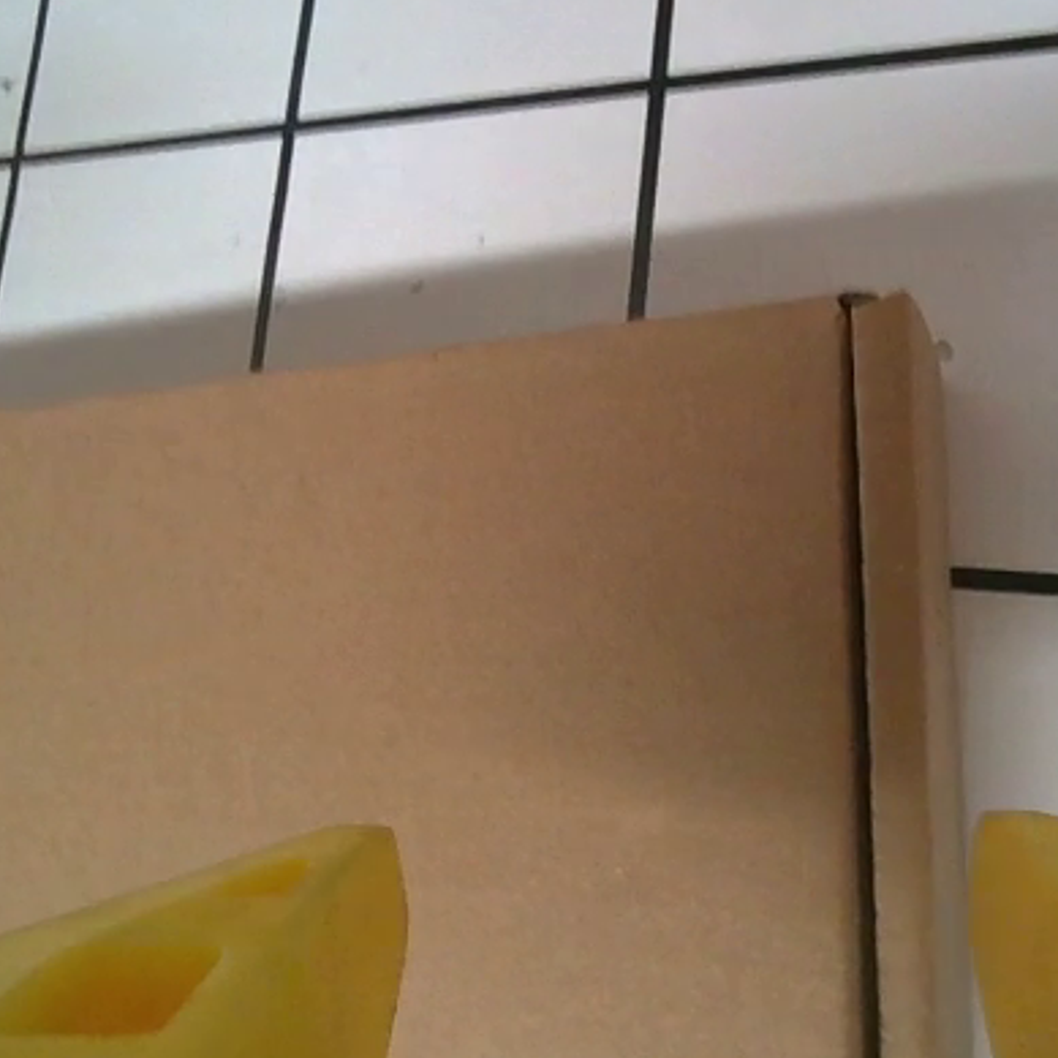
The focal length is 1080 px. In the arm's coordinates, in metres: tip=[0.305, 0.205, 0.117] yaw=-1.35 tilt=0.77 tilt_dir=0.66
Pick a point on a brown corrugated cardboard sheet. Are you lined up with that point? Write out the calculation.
Brown corrugated cardboard sheet: at (583, 610)
Going straight down, the gripper lands at: (820, 823)
Gap right in the picture ≈ -0.032 m
Gap up in the picture ≈ 0.029 m
Picture right, in the arm's axes = (cos(yaw), sin(yaw)) = (cos(-1.35), sin(-1.35)) = (0.219, -0.976)
Picture up, in the arm's axes = (-sin(yaw), cos(yaw)) = (0.976, 0.219)
Move = gap right × picture right + gap up × picture up = -0.032 × (0.219, -0.976) + 0.029 × (0.976, 0.219) = (0.021, 0.038) m
Target = tip + move = (0.305, 0.205) + (0.021, 0.038) = (0.326, 0.243) m
Length of the move = √(0.021² + 0.038²) = 0.043 m
Lined up (within 0.02 m)? 0.043 ≥ 0.02, so no
